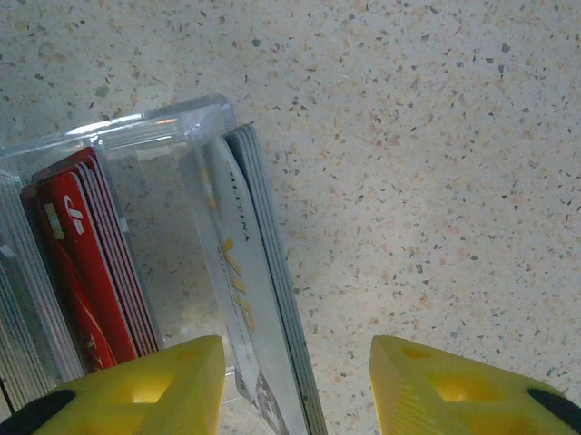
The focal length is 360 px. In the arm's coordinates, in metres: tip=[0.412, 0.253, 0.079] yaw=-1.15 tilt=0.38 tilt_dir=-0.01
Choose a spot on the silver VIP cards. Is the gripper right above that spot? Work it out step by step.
Silver VIP cards: at (246, 300)
Going straight down, the gripper lands at: (297, 352)
Error right in the picture ≈ -0.013 m
Error up in the picture ≈ 0.015 m
Picture right, in the arm's axes = (cos(yaw), sin(yaw)) = (cos(-1.15), sin(-1.15)) = (0.408, -0.913)
Picture up, in the arm's axes = (-sin(yaw), cos(yaw)) = (0.913, 0.408)
Move = error right × picture right + error up × picture up = -0.013 × (0.408, -0.913) + 0.015 × (0.913, 0.408) = (0.008, 0.018) m
Target = tip + move = (0.412, 0.253) + (0.008, 0.018) = (0.420, 0.271) m
Length of the move = √(0.008² + 0.018²) = 0.01970 m
Lined up (within 0.02 m)? 0.01970 < 0.02, so yes
